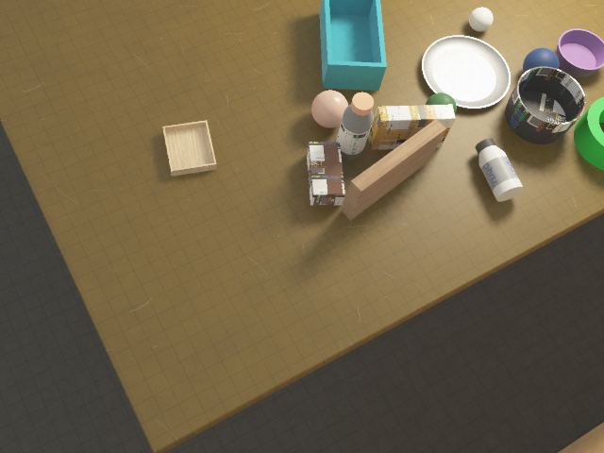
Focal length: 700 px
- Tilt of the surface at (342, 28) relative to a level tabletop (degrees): 0
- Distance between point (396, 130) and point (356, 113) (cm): 9.1
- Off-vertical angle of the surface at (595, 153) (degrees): 0
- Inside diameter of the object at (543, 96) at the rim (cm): 10.4
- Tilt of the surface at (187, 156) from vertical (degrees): 90
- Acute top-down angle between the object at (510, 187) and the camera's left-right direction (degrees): 71
